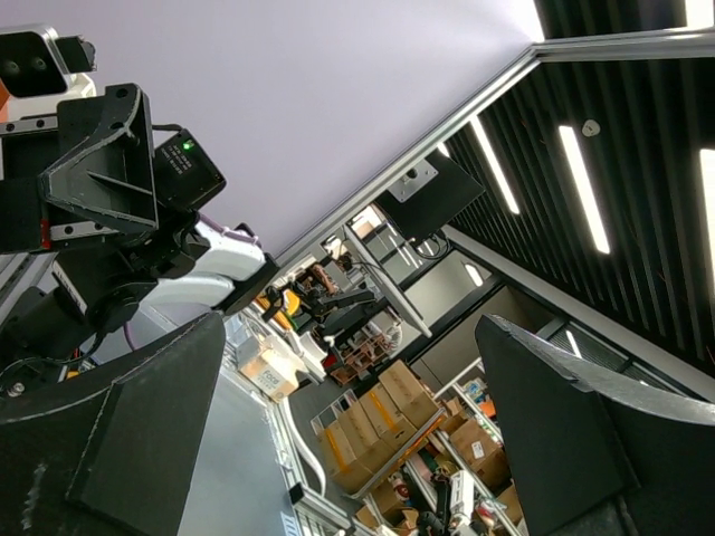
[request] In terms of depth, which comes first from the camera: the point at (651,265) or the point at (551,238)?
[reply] The point at (651,265).
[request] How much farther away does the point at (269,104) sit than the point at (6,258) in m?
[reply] 0.188 m.
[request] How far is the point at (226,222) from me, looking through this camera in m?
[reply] 0.803 m.
